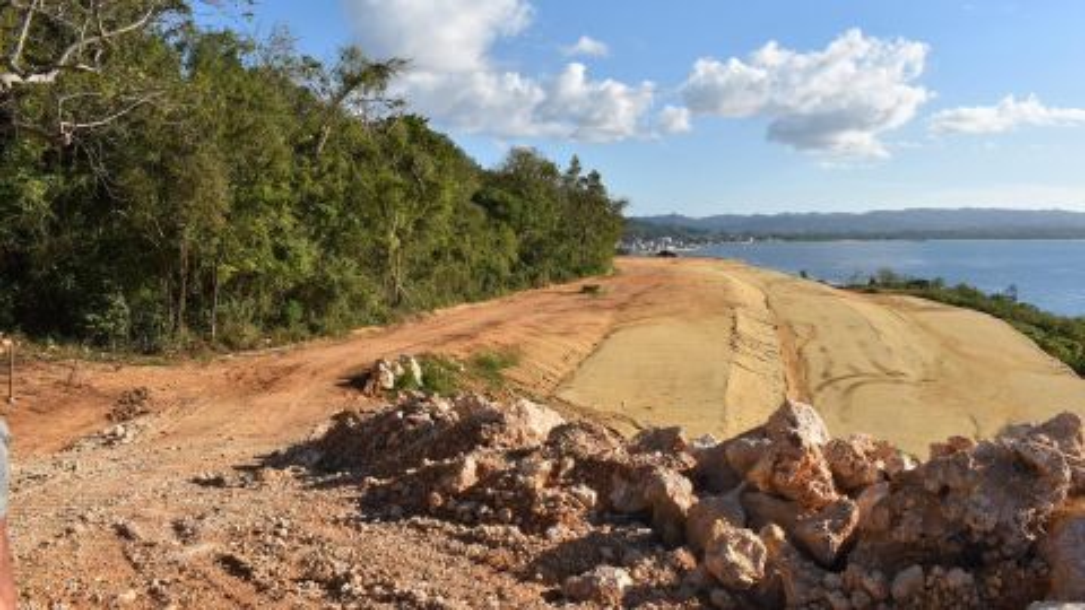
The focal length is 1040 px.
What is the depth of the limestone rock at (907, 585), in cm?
631.6
